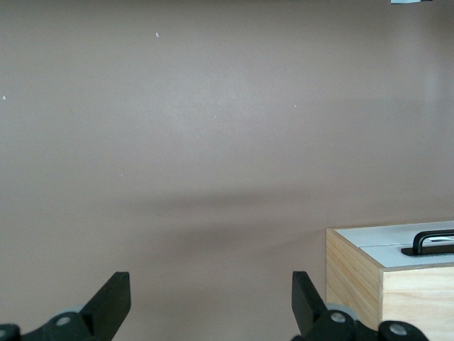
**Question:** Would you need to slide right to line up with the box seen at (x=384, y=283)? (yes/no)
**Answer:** yes

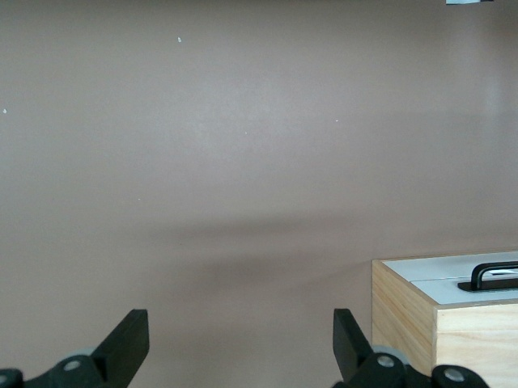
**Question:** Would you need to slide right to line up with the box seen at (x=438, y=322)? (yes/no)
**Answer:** yes

